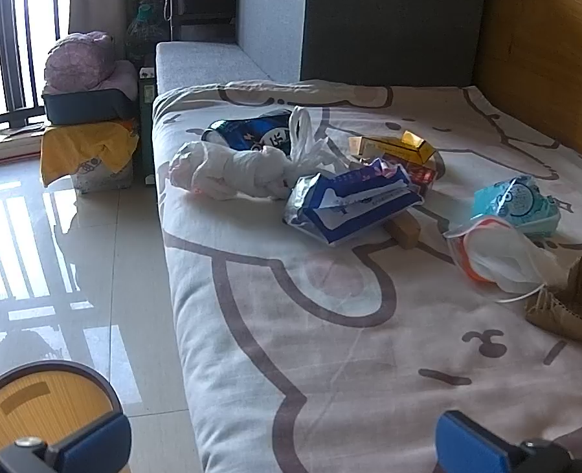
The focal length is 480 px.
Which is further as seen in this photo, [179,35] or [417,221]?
[179,35]

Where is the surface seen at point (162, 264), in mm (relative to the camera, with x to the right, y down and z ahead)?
(-355, 75, 1302)

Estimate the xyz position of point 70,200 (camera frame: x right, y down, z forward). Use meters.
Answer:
(-0.802, -0.147, 1.629)

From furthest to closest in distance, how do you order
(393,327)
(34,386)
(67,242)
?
1. (67,242)
2. (34,386)
3. (393,327)

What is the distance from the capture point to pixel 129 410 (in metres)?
0.876

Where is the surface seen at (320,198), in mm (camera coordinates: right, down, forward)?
(25, -31, 399)

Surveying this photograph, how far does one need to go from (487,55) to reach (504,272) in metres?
0.633

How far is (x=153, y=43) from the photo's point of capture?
1720 mm

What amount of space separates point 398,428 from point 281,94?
24.55 inches

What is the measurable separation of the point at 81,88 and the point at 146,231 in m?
0.544

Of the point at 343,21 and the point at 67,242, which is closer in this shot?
the point at 343,21

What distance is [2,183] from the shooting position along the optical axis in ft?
5.777

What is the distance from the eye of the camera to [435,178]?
21.78 inches

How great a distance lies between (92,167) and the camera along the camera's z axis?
1.568 meters

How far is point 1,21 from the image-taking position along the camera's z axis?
1.712 metres

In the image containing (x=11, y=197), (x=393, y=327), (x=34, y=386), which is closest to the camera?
(x=393, y=327)

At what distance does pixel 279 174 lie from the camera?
450 mm

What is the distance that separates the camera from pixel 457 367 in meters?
0.294

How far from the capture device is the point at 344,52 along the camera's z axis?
78.2 centimetres

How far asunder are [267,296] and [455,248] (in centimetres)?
18.5

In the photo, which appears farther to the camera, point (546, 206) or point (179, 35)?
point (179, 35)

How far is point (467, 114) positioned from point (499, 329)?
0.584 meters

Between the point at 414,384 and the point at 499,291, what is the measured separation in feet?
0.458
